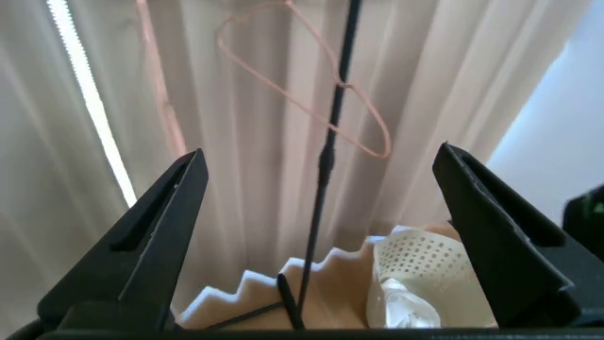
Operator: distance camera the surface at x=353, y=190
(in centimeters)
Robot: 121.2 centimeters
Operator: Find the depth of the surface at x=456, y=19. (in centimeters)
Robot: 82.8 centimeters
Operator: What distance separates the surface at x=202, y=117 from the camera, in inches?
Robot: 28.1 inches
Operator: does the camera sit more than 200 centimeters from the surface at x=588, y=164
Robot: no
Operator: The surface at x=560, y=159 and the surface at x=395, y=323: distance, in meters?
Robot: 0.866 meters
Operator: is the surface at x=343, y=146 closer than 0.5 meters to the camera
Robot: no
